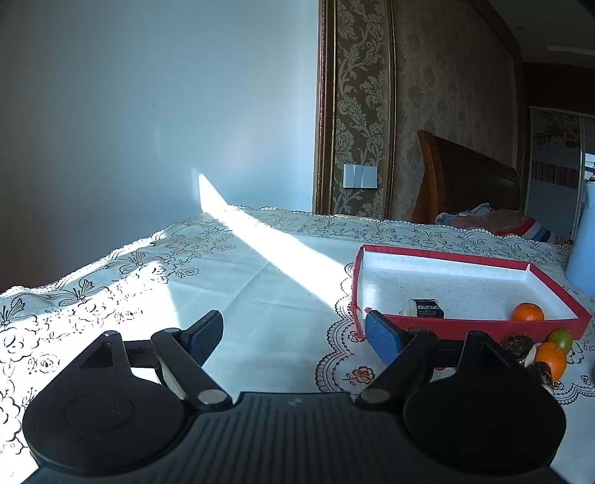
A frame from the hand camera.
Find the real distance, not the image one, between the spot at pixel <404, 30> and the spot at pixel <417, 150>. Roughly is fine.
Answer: 643 millimeters
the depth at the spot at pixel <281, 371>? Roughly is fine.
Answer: 203 millimeters
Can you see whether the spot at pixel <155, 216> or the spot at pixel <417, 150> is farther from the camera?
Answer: the spot at pixel <417, 150>
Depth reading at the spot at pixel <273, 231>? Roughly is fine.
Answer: 574 millimeters
